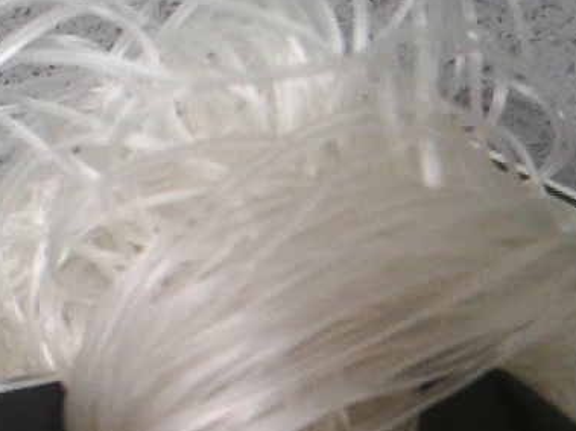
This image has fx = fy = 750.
<question>How far apart, point to point, are the surface at (14, 184) and the surface at (515, 364)? [millimetres]</question>
<answer>Approx. 88 mm</answer>
<question>The surface at (392, 163) is less than 200 mm from camera, true?</question>
<answer>Yep</answer>
<question>Find the depth of the surface at (15, 279). [millimetres]</question>
<answer>Approx. 122 mm</answer>
